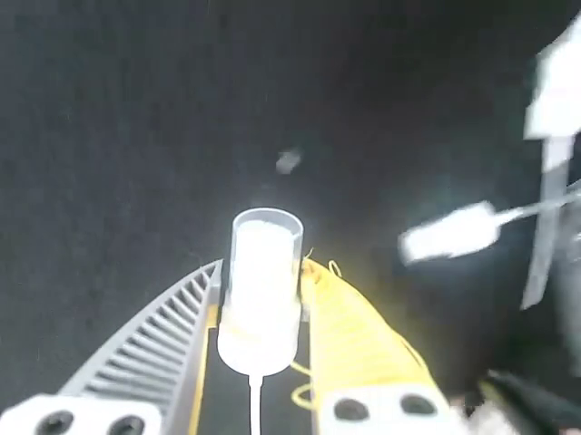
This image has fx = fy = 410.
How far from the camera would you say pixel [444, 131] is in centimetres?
22.4

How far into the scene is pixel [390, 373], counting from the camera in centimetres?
8.5

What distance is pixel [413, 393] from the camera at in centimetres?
7.5

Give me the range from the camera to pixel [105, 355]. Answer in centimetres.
8.6

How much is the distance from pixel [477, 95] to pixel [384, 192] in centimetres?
6.9

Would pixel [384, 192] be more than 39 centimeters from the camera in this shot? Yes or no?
no

